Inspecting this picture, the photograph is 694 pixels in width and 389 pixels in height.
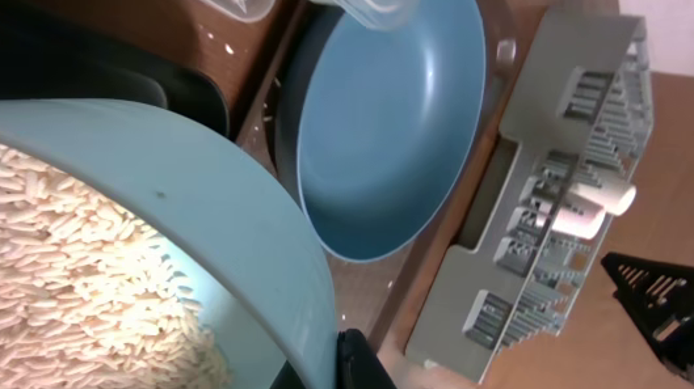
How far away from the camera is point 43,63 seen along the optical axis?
0.168 meters

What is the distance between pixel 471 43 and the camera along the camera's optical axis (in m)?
0.333

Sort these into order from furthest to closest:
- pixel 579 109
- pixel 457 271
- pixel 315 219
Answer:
pixel 457 271
pixel 579 109
pixel 315 219

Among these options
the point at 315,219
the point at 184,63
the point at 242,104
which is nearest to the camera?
the point at 184,63

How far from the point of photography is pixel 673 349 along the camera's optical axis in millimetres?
361

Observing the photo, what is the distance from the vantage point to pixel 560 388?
93.3 cm

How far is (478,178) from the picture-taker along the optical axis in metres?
0.552

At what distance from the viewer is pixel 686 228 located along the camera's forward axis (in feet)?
2.738

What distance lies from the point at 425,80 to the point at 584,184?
477mm

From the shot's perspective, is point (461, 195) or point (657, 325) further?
point (461, 195)

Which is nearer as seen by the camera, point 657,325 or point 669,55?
point 657,325

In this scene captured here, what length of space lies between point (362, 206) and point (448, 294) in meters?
0.256

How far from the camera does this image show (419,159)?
0.382 meters

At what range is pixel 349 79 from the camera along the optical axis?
0.304m

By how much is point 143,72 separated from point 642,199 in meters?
0.977

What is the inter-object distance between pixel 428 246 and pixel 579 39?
296 millimetres

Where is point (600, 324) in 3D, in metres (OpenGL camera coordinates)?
(0.528, -0.272, -0.905)

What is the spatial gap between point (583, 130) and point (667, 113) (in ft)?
1.813

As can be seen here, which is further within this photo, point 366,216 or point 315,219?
point 366,216

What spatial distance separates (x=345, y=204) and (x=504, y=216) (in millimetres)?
268

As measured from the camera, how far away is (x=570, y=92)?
0.505m

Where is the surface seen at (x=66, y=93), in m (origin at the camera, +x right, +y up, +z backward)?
(-0.121, 0.043, -0.177)

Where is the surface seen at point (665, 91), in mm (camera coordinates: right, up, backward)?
(648, 211, -892)
